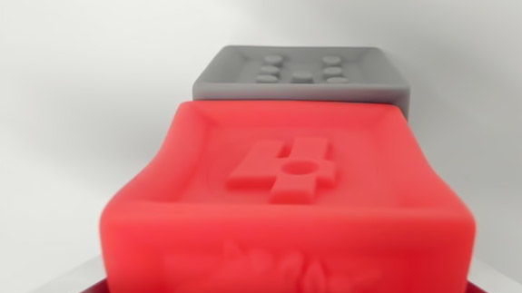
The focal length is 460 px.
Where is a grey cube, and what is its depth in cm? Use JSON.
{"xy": [359, 74], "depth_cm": 13.1}
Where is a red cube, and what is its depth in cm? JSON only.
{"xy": [231, 232], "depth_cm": 6.9}
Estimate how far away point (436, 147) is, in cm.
17.5
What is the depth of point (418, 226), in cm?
7.0
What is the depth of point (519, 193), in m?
0.180
